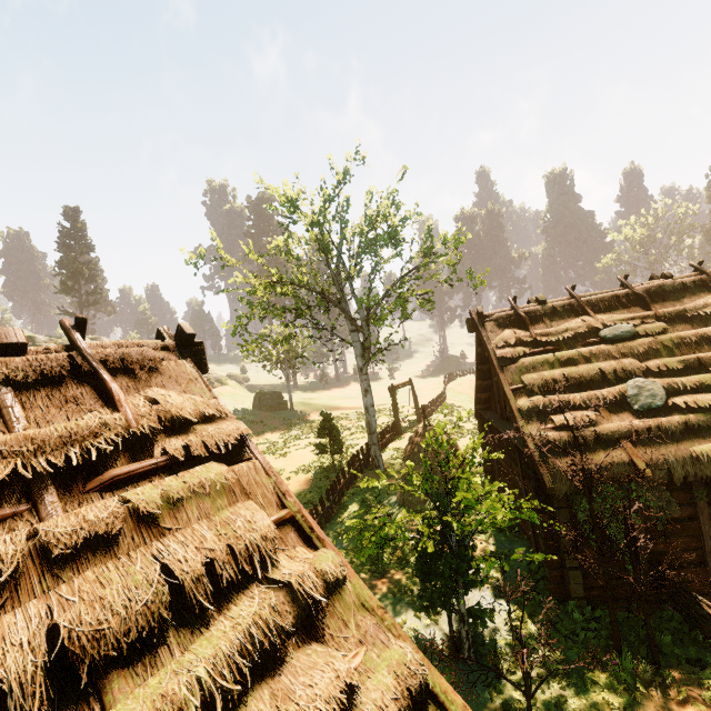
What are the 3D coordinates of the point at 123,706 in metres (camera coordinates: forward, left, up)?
(2.40, 1.56, -2.36)

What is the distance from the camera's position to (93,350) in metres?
4.64

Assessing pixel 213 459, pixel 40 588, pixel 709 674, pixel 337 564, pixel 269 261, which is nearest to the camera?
pixel 40 588

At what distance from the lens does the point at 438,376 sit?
7144 cm

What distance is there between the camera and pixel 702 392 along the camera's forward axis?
9.17 m

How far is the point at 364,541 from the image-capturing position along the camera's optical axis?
7.52 m

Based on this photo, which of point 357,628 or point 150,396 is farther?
point 150,396

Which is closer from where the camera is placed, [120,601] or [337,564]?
[120,601]

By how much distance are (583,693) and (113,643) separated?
8.70m

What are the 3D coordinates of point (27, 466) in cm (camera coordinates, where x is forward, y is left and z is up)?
(329, 304, -102)

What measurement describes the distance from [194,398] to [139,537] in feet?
6.63

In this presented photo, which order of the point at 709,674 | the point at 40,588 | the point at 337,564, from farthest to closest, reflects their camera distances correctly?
the point at 709,674, the point at 337,564, the point at 40,588

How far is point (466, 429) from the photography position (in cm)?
2636

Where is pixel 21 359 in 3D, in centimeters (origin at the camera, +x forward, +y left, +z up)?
(408, 383, -4)

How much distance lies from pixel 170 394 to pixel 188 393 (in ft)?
1.02

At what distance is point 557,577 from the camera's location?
9031mm

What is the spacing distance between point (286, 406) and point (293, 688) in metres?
40.1

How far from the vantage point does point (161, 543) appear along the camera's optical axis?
10.7 ft

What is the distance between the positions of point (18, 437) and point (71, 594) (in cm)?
167

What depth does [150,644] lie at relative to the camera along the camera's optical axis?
9.06 ft

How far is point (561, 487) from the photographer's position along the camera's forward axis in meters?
8.60

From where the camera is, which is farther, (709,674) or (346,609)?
(709,674)

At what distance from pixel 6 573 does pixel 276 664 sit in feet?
7.11
